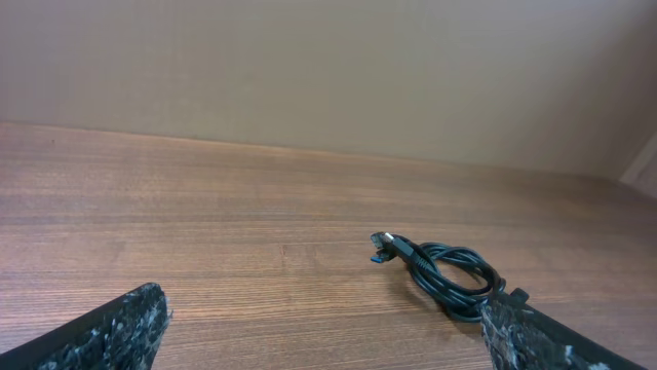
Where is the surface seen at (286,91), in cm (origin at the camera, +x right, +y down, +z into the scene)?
(-7.4, -16.5, 58.3)

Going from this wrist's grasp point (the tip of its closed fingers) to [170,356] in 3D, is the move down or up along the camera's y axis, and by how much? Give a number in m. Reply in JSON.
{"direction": "down", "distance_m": 0.095}

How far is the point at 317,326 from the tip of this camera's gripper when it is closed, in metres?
0.225

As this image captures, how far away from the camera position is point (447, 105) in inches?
26.22

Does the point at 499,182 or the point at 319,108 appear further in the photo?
the point at 499,182

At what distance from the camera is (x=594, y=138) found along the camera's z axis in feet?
2.628

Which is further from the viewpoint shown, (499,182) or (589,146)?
(589,146)

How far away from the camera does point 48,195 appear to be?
37.7 cm

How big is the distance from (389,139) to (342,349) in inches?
18.58

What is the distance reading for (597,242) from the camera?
555 mm

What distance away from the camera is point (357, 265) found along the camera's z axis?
0.383 m

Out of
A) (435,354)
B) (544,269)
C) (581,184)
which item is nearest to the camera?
(435,354)

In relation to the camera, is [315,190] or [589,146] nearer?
[315,190]

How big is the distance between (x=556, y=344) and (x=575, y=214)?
0.716 meters

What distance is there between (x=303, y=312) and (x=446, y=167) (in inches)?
20.23

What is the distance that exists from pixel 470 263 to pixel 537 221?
10.17 inches

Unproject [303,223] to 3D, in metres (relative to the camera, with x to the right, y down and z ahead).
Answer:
(-0.034, 0.048, 0.432)

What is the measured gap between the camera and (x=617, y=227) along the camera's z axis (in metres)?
0.621

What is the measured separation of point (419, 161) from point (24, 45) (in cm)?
68.2

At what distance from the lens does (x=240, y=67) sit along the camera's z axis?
0.546 m

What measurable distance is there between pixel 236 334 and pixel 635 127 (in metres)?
1.026

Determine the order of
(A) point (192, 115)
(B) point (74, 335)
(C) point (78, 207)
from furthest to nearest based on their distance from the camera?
(A) point (192, 115) → (C) point (78, 207) → (B) point (74, 335)

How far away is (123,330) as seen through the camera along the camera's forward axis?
0.249 ft

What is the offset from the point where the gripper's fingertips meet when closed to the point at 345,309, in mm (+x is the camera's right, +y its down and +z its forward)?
(17, 86, 227)

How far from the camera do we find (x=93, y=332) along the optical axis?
66 millimetres

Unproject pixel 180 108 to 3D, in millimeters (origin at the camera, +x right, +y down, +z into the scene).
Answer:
(-251, -131, 558)

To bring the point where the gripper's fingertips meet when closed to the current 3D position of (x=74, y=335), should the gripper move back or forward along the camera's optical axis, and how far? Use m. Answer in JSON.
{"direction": "back", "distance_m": 0.033}
